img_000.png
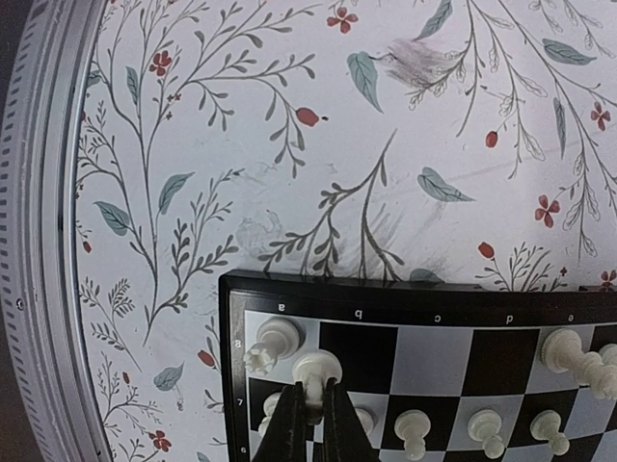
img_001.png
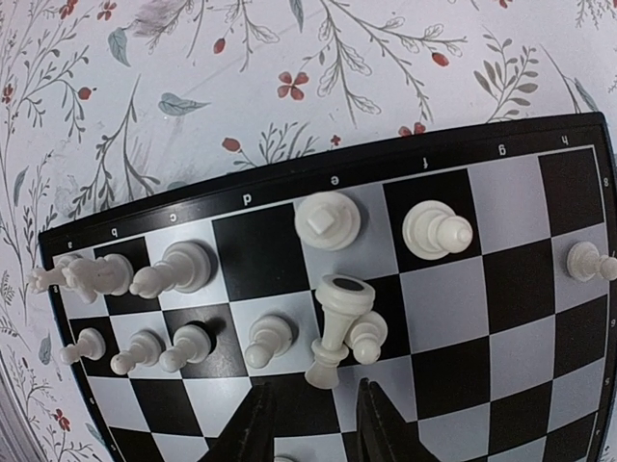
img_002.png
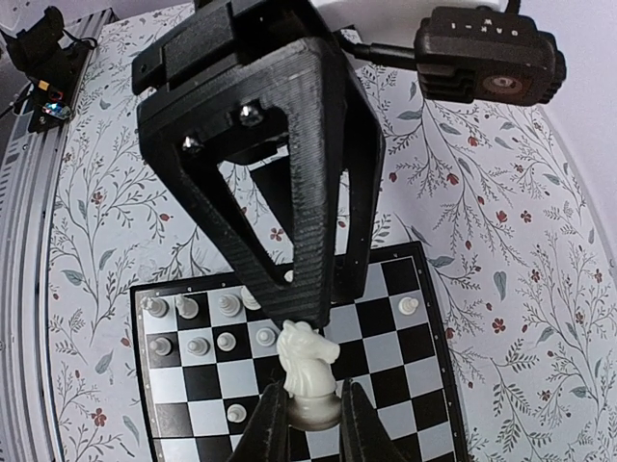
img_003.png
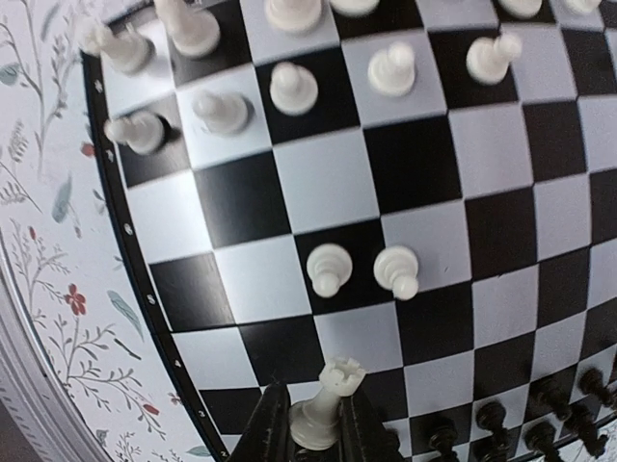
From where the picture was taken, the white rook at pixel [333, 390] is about 7.9 cm away.
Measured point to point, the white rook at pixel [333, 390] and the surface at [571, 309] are 11.9 cm apart.
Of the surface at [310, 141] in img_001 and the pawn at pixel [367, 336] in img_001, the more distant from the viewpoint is the surface at [310, 141] in img_001.
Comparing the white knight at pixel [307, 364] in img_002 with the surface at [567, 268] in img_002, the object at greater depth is the surface at [567, 268] in img_002.
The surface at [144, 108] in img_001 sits 13.7 cm from the camera.
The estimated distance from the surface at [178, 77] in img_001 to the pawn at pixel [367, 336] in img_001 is 13.6 cm.
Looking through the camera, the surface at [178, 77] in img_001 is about 13.4 cm away.
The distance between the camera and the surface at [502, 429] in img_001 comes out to 10.8 cm.
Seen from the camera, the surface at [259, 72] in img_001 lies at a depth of 13.0 cm.
